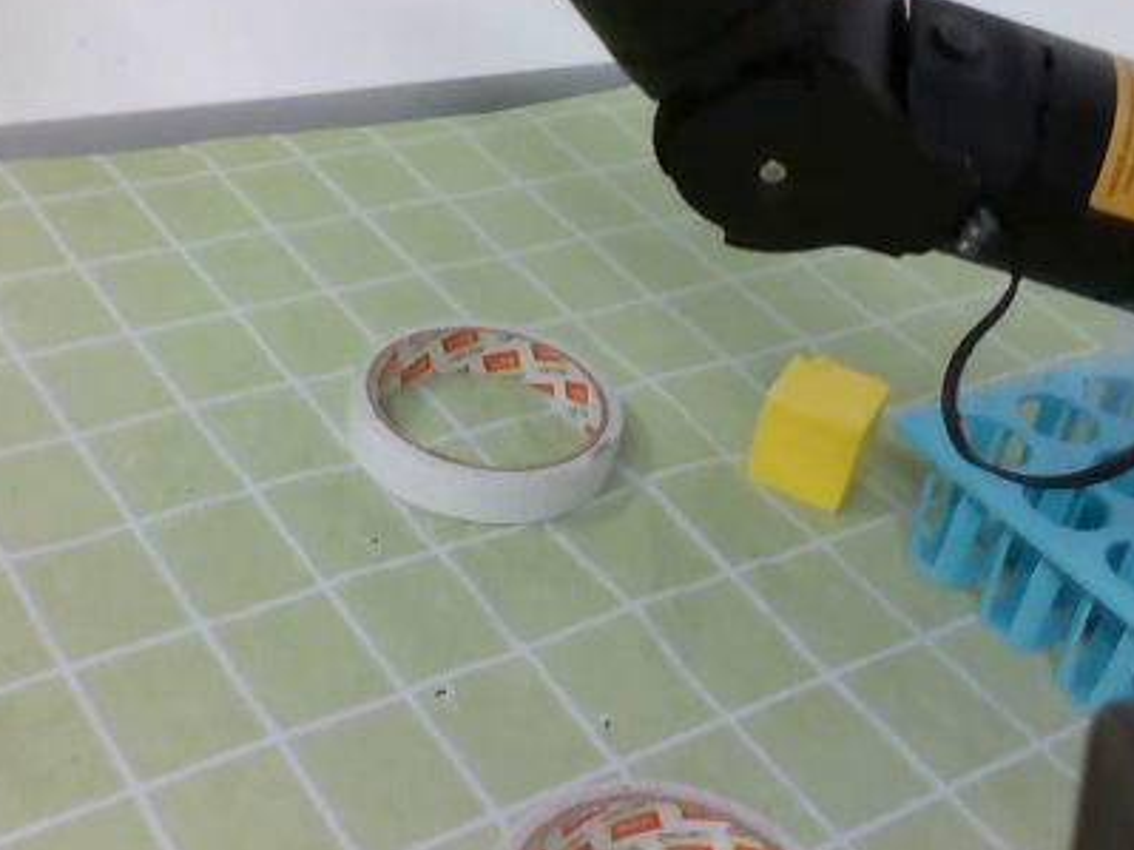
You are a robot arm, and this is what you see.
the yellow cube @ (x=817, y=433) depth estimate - 23.2 in.
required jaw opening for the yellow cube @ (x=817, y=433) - 1.4 in.
